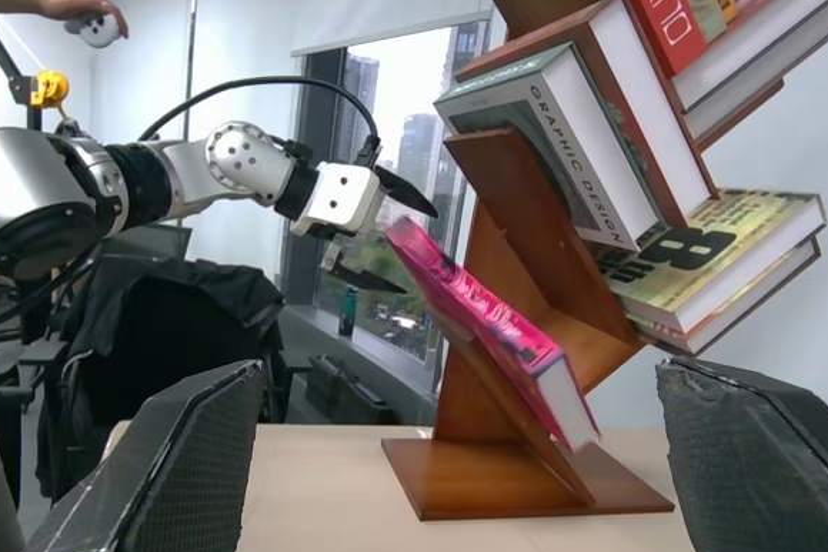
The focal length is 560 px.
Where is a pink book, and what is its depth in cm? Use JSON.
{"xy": [527, 355], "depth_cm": 46.2}
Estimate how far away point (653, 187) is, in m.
0.431
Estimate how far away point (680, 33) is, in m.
0.429
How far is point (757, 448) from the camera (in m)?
0.071
